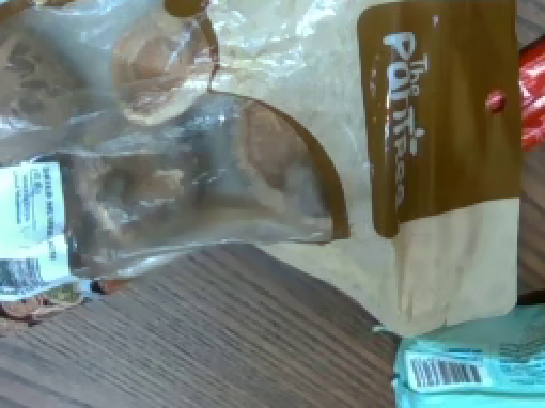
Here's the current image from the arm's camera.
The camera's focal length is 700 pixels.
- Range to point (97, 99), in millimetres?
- Depth: 227 mm.
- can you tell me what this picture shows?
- a brown and cream pouch with a clear window showing brown pieces inside lies on a wood-grain surface, with a teal packet and something red at the right edge.
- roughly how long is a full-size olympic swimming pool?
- an olympic swimming pool is 50 metres long.
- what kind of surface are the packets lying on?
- a brown wood-grain surface
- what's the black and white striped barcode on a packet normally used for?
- it's scanned to identify the product, usually at a checkout.
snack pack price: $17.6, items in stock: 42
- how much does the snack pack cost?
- the snack pack costs $17.6.
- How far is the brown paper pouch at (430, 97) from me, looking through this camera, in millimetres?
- It's about 210 mm away.
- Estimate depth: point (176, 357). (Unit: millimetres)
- About 282 mm.
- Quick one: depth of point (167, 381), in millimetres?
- The camera is 285 mm from point (167, 381).
